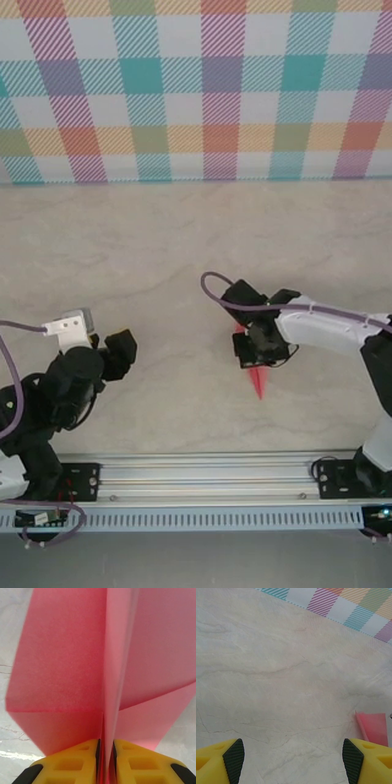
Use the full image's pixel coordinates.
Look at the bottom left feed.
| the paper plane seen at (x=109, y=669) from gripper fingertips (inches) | 1.8 |
